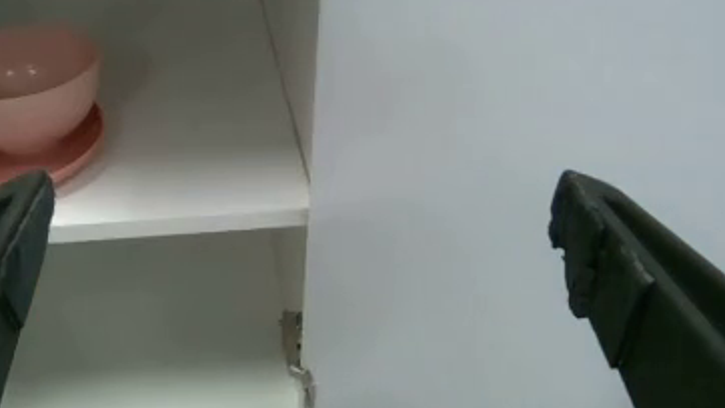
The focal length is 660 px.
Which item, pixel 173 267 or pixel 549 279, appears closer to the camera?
pixel 549 279

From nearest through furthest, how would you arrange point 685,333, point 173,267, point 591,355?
point 685,333
point 591,355
point 173,267

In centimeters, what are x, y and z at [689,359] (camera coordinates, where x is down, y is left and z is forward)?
(2.0, -4.1, 8.8)

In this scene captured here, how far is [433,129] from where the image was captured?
278mm

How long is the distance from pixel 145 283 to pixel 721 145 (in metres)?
0.681

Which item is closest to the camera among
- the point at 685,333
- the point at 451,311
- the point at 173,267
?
the point at 685,333

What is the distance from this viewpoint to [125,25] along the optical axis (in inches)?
26.41

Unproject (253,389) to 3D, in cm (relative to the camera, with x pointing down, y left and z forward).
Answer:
(19.5, 11.4, 66.7)

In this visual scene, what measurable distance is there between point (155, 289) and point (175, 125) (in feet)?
0.892

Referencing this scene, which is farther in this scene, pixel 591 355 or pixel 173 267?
pixel 173 267

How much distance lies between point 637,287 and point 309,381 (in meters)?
0.493

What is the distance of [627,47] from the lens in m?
0.175

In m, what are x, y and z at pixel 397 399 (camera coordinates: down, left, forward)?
(0.112, -0.019, 0.376)

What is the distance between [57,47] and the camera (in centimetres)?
52.7

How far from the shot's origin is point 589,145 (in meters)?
0.196

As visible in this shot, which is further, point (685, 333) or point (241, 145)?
point (241, 145)

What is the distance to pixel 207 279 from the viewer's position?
2.465ft

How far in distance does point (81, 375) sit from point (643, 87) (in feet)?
2.114

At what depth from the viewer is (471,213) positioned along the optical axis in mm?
265

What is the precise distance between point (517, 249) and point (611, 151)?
0.202 ft

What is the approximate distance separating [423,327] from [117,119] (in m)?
0.350

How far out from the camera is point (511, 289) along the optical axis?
0.812 ft

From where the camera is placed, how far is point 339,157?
1.314 ft
